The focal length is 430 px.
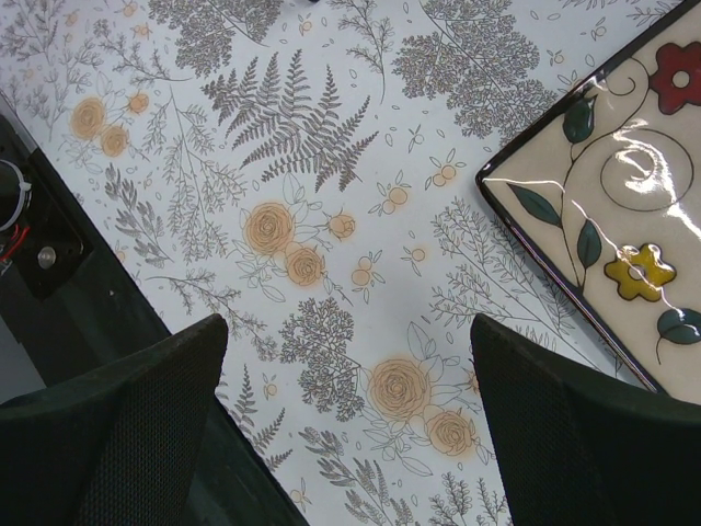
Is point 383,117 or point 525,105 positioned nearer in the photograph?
point 525,105

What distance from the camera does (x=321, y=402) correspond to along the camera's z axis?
29.3 cm

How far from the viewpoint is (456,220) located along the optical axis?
11.00 inches

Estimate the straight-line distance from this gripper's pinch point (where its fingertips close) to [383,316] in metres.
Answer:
0.14

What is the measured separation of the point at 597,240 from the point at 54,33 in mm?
502

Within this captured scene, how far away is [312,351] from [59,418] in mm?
237

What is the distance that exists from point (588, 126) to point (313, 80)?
19.1 cm

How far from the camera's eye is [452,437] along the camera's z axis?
266 mm

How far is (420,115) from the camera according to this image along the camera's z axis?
294mm

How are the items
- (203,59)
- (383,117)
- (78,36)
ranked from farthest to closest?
(78,36) → (203,59) → (383,117)

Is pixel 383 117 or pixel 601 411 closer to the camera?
pixel 601 411

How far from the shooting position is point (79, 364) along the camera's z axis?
35.7 centimetres

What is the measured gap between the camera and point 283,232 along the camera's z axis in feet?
1.03

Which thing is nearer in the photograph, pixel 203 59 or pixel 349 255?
pixel 349 255

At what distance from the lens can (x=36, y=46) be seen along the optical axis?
413mm

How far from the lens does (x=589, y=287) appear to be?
0.24m

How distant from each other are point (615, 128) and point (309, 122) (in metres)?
0.20

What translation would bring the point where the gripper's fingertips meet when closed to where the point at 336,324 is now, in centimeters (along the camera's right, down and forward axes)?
(-0.8, 2.0, 14.6)

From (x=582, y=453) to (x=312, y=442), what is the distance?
0.792 ft

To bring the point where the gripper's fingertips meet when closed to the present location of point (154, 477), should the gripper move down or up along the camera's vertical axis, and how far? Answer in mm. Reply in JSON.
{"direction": "down", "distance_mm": 28}

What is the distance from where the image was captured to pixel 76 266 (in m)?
0.37

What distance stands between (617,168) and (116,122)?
38.7cm

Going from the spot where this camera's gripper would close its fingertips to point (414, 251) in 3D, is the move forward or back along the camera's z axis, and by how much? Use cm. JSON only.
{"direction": "forward", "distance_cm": 13.6}

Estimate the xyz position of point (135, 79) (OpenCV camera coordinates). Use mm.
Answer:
(-189, -165, 373)

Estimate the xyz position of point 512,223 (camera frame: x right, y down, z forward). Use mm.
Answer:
(95, -26, 253)

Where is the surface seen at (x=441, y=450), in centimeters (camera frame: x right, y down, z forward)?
(5.7, 11.4, 26.7)

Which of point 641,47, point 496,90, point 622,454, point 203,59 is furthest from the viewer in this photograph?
point 203,59
